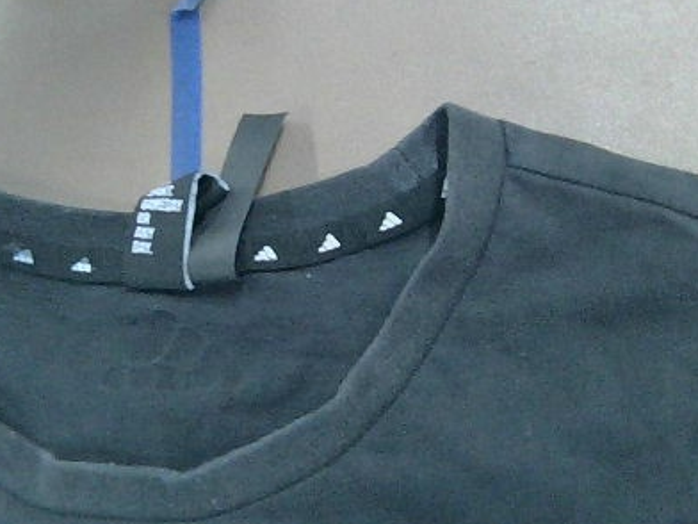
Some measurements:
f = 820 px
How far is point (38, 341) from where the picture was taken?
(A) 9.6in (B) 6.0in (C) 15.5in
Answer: A
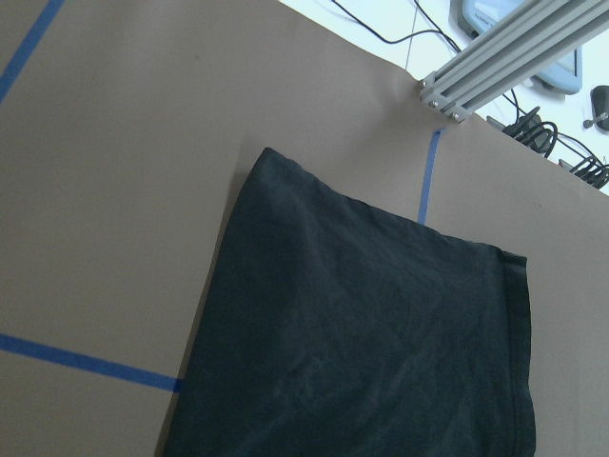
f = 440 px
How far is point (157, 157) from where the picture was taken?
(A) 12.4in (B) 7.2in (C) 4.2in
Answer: A
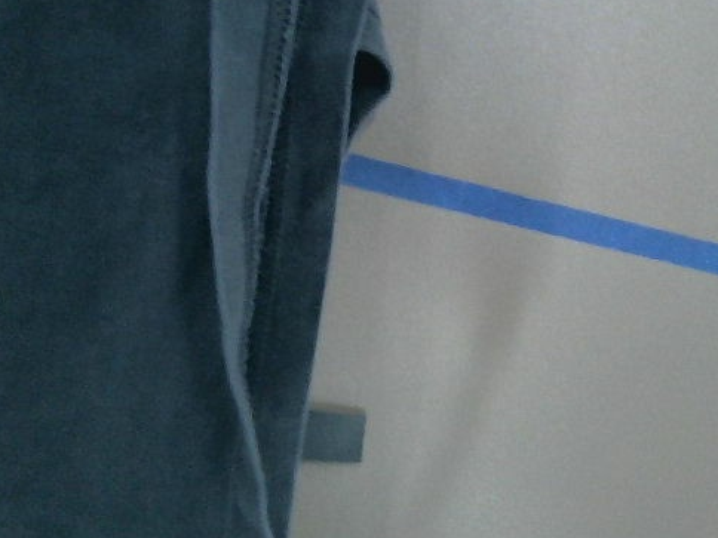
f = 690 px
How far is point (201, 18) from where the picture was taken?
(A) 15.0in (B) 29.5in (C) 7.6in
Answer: C
